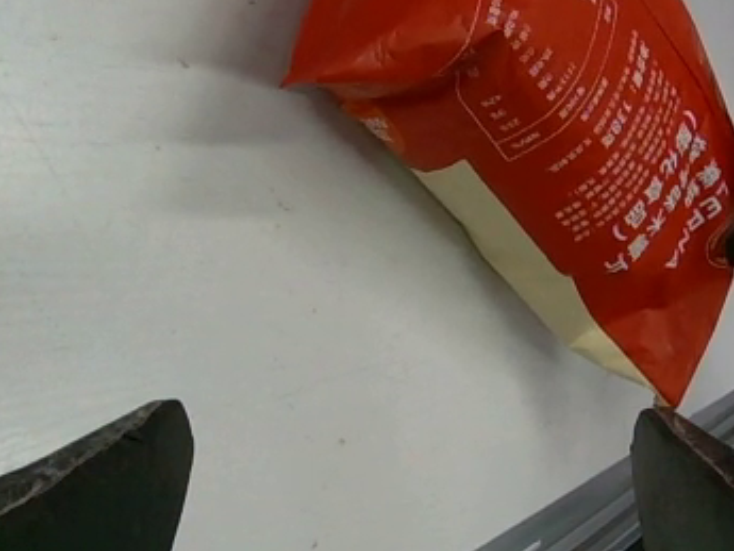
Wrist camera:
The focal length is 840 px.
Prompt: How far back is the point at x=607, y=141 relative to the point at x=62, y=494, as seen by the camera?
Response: It's 18.8 centimeters farther away.

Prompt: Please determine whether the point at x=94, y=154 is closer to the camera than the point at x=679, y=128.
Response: Yes

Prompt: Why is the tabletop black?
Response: It isn't; it's whitish

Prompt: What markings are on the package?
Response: It has pale printed text, mostly Chinese characters, and an outlined panel.

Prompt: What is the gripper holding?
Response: Nothing; its jaws are apart

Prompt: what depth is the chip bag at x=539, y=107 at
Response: I'd estimate 26.6 centimeters.

